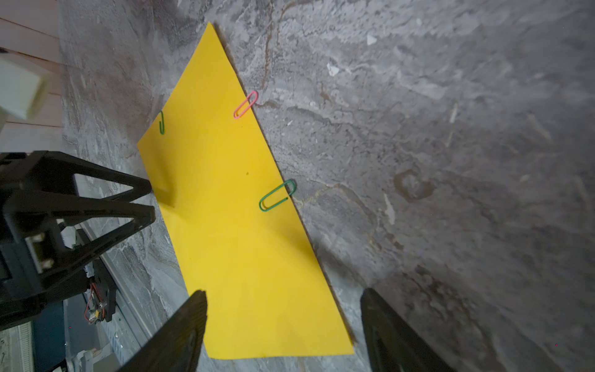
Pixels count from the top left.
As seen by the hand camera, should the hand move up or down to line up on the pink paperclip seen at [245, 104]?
up
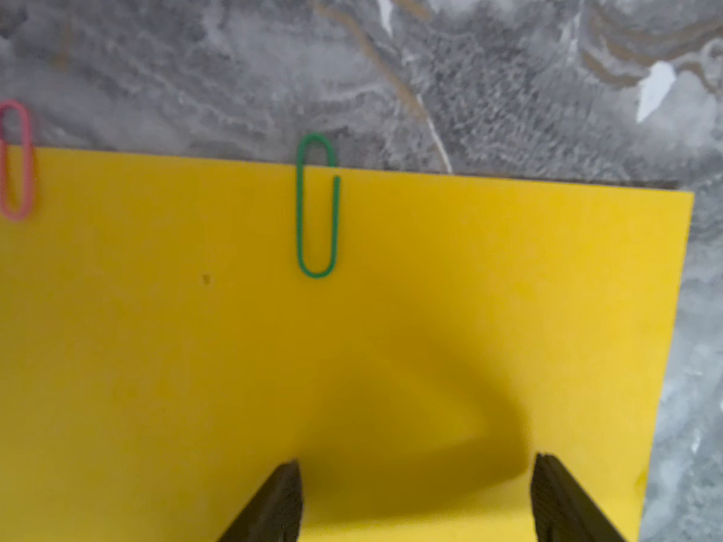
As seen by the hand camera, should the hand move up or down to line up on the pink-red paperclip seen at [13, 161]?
up
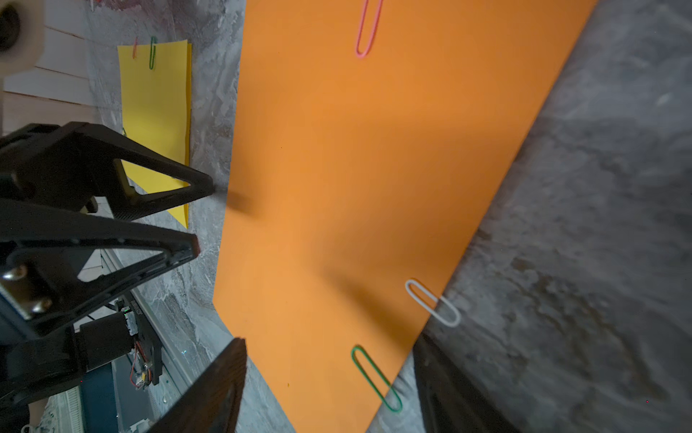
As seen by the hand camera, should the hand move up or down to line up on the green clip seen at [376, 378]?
down
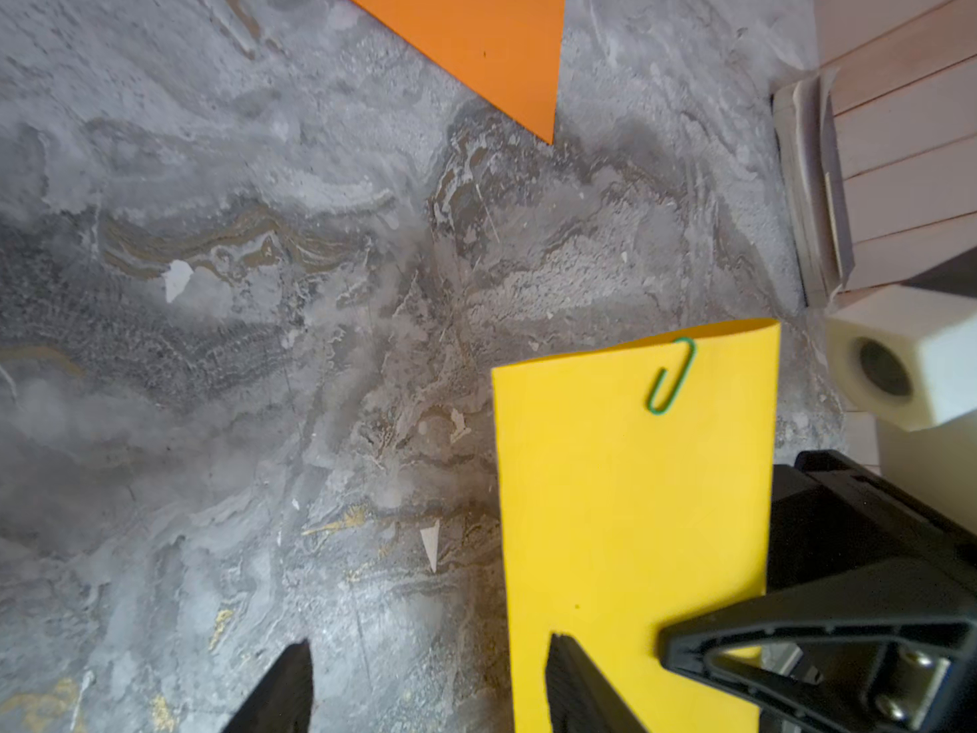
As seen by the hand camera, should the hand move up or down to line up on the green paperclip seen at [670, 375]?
up
